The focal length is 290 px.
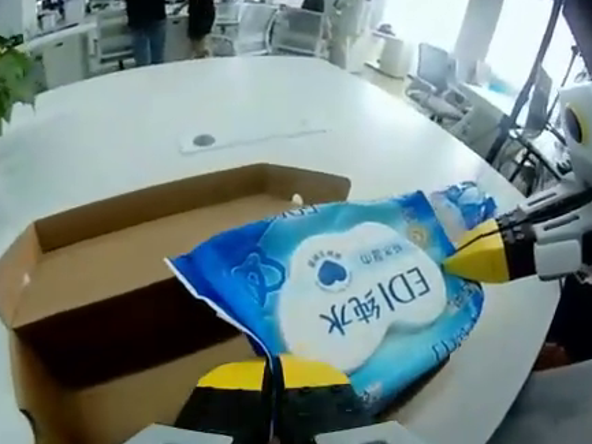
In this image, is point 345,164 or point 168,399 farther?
point 345,164

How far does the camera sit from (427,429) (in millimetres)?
206

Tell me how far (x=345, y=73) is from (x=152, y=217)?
95.8 centimetres

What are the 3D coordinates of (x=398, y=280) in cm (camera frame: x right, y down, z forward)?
(5.9, 3.3, 15.5)

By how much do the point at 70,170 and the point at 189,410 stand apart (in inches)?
18.78

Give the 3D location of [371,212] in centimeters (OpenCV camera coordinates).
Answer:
(4.6, -0.6, 17.1)

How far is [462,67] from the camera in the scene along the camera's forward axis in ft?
8.604

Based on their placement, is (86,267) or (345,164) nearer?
(86,267)

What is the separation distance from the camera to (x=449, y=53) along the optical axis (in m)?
2.344

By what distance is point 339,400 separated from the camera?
7.5 cm

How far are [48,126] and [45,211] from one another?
1.091 feet

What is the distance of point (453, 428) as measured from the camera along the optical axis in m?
0.206

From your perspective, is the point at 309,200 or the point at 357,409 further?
the point at 309,200

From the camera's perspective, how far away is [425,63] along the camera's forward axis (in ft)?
7.348

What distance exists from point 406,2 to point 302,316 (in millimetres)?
5458

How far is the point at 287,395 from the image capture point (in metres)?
0.078

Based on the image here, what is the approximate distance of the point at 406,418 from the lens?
21.4 centimetres

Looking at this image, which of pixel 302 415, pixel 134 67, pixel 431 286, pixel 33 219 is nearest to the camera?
pixel 302 415

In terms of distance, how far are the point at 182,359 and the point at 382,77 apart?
4.688 metres

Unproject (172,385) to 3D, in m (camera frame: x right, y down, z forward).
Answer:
(-0.103, 0.140, 0.201)

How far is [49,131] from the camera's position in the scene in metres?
0.440

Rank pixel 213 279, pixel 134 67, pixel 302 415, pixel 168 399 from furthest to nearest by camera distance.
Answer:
pixel 134 67, pixel 168 399, pixel 213 279, pixel 302 415
